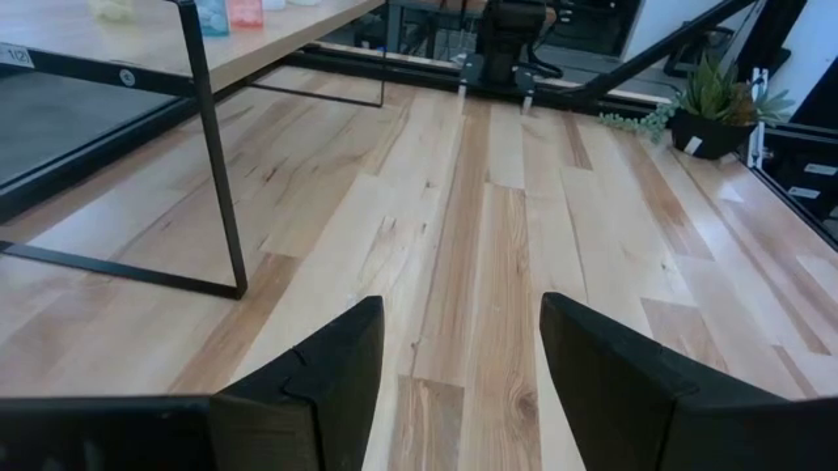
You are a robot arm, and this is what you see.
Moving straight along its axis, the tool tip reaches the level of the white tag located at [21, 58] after 12.8 cm.
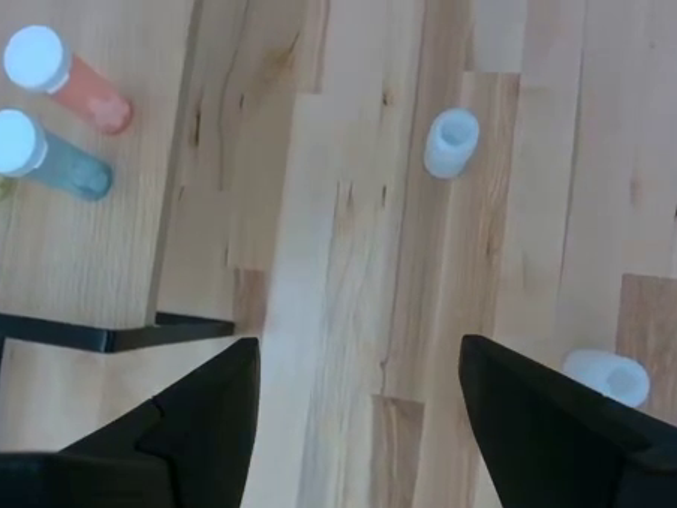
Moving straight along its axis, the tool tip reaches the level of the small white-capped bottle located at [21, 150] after 10.7 cm.
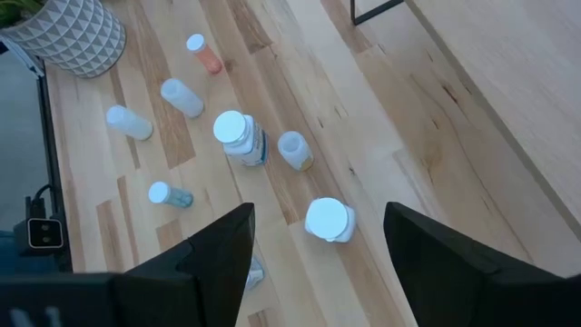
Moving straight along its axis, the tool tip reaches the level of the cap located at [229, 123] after 23.2 cm.
